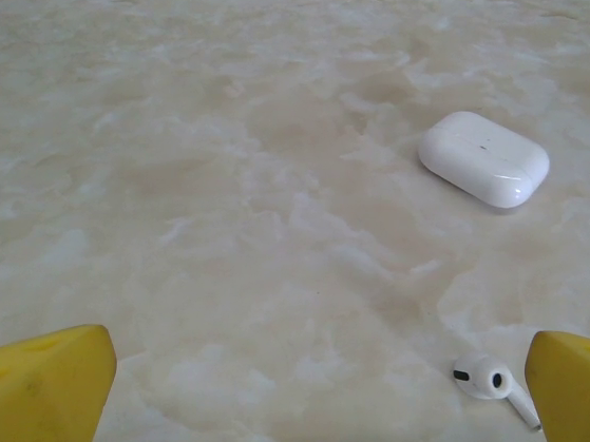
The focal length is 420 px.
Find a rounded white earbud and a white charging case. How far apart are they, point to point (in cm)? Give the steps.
Rounded white earbud: pixel (483, 377), depth ≈ 13.5 cm
White charging case: pixel (495, 164), depth ≈ 19.4 cm
Offset across the image ≈ 8.0 cm
Depth offset = 19.4 - 13.5 = 5.9 cm
Distance = √(offset across the image² + depth offset²) = √(8.0² + 5.9²) = 9.9 cm
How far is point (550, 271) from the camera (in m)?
0.18
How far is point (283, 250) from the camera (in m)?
0.19
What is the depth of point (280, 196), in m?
0.21
